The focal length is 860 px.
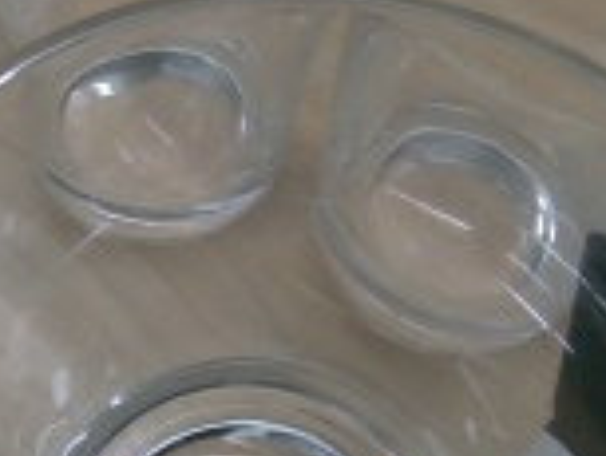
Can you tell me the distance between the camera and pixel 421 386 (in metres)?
0.176

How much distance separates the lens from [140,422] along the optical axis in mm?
162

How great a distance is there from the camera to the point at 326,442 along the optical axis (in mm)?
168

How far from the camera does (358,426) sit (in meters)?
0.170

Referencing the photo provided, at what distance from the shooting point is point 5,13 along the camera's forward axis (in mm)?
127

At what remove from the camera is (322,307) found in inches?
6.95

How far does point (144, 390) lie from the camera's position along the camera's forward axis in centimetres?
16.3

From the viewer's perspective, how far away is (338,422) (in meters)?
0.170
